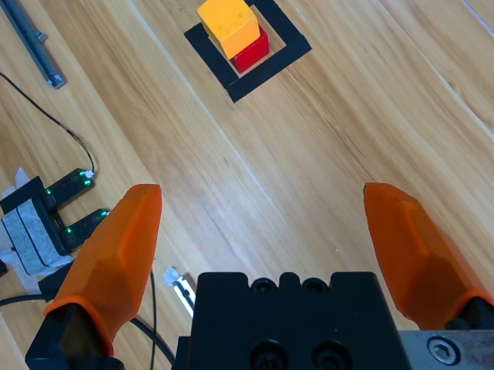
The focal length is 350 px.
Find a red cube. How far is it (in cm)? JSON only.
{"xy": [259, 49], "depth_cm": 36.1}
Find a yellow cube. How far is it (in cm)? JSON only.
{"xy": [228, 20], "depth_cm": 31.2}
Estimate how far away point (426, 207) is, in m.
0.35
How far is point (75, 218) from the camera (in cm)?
38.6
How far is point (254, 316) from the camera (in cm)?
7.3
